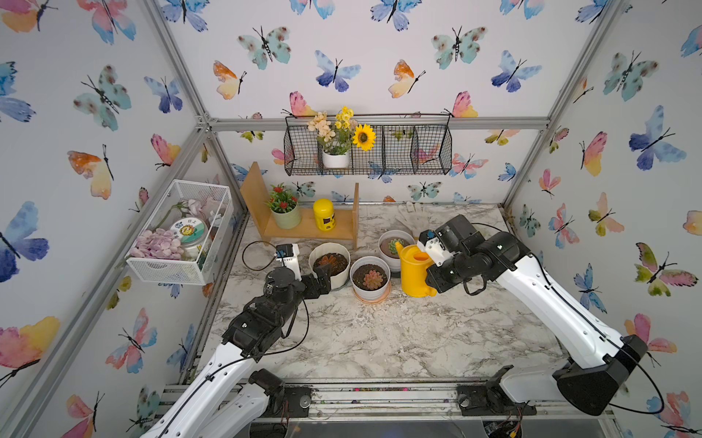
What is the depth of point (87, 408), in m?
0.559
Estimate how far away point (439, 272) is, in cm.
64.1
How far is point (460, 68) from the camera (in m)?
0.840
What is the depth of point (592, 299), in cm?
80.2
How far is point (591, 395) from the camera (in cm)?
41.3
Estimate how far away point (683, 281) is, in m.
0.565
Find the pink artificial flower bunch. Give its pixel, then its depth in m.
(153, 243), 0.595 m
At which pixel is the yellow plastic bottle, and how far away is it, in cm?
(324, 212), 97.7 cm
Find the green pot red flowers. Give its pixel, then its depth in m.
(286, 212), 0.971 m
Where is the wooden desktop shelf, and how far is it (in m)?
(257, 198), 0.984 m
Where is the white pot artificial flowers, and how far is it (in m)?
(336, 137), 0.878 m
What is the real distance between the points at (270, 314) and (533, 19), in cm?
100.0
